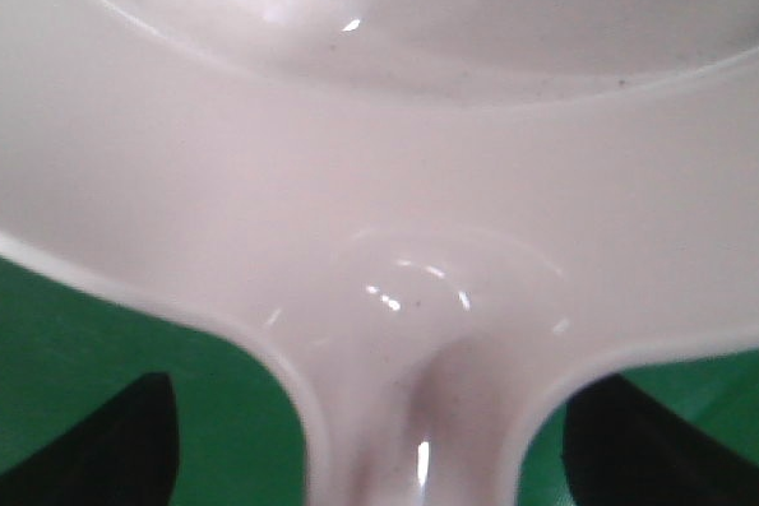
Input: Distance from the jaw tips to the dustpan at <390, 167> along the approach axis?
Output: Around 20mm to go.
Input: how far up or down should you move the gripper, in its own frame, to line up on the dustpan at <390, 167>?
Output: The gripper should go 43mm up.
